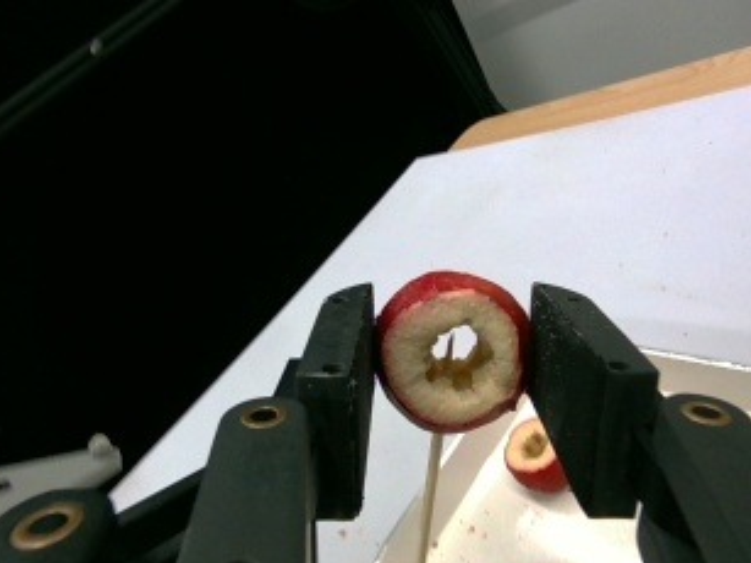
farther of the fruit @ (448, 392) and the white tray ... The white tray
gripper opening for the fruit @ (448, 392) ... 23 mm
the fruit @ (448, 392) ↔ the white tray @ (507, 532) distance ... 160 mm
